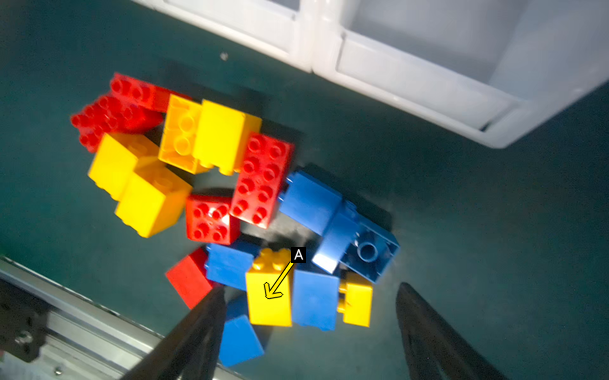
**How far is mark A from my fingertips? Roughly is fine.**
Approximately 76 mm.

